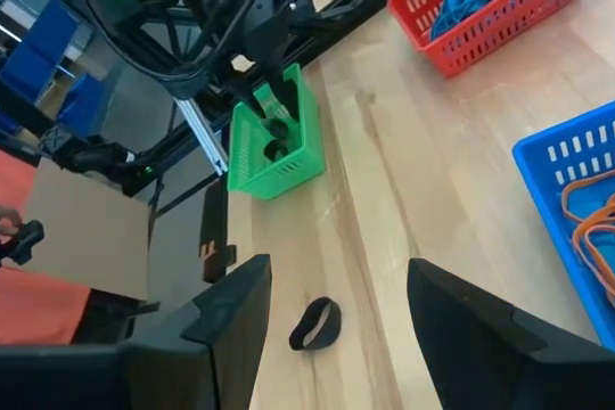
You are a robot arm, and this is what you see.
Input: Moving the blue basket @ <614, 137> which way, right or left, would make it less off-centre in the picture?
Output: left
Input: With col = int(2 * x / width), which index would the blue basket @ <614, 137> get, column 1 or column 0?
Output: column 1
